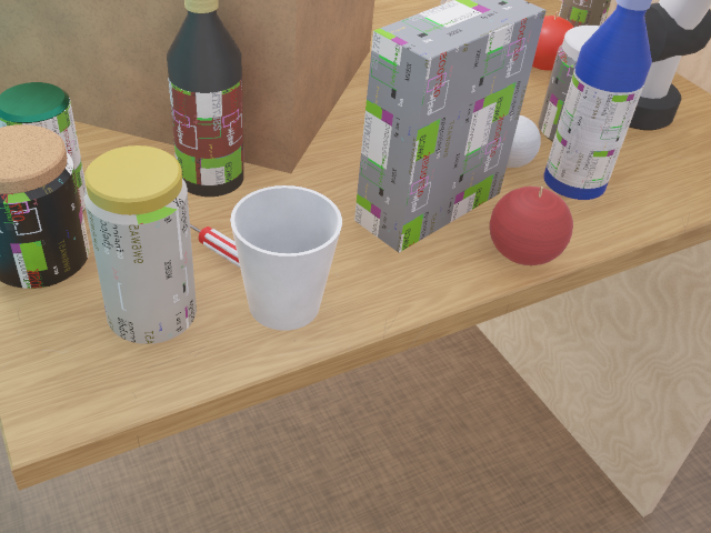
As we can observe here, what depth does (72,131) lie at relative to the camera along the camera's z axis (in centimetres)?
71.4

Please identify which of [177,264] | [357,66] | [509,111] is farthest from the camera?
[357,66]

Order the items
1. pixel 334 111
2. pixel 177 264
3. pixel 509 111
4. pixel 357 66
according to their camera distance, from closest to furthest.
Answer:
pixel 177 264 < pixel 509 111 < pixel 334 111 < pixel 357 66

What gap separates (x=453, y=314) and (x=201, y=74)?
313 millimetres

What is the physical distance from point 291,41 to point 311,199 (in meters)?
0.175

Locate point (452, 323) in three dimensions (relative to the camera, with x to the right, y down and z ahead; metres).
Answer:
(0.087, 0.051, 0.720)

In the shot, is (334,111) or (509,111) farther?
(334,111)

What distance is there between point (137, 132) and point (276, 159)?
0.166 m

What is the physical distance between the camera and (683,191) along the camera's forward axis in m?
0.875

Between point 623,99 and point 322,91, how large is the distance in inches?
12.38

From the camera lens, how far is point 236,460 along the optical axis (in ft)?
4.604

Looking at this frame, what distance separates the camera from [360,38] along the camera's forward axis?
992 millimetres

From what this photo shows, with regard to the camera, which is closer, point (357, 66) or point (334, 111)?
point (334, 111)

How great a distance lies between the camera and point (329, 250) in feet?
2.049

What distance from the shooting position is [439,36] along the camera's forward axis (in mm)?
658

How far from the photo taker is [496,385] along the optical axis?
5.188 feet

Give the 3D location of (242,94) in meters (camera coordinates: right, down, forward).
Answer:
(-0.114, -0.174, 0.799)

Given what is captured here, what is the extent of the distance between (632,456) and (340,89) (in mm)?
833

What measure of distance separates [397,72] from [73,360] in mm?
355

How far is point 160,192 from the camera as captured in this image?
559 mm

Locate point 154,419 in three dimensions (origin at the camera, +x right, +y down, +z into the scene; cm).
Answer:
(-15.3, 11.7, 60.0)

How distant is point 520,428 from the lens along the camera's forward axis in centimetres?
151.0
